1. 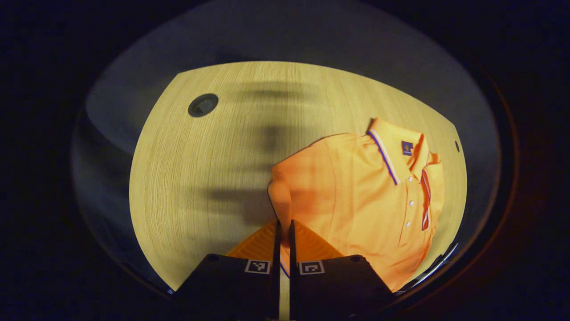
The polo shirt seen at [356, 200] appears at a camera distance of 173 mm.
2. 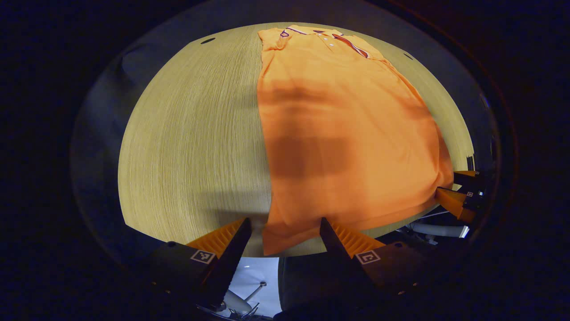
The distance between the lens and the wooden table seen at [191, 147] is 157 mm.
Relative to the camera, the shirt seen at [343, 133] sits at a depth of 154 mm.
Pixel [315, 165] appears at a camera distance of 146 mm.
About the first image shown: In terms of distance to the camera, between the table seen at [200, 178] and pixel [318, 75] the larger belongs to pixel [318, 75].
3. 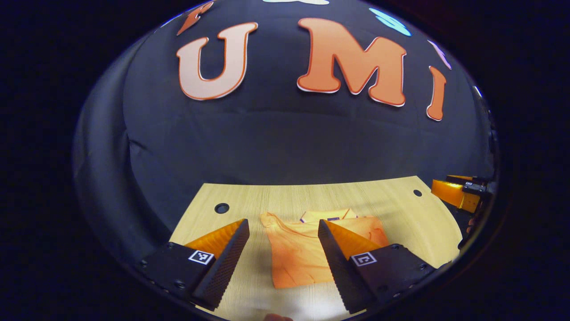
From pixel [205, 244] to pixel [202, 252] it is 19 mm.
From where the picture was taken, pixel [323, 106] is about 372 mm away.
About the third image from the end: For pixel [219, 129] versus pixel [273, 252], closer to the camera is pixel [273, 252].
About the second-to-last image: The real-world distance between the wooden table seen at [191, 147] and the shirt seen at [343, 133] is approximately 190 mm.
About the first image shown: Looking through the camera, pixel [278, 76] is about 241 mm away.
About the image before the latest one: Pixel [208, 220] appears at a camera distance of 138 mm.
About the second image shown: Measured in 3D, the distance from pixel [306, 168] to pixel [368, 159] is 77 mm.
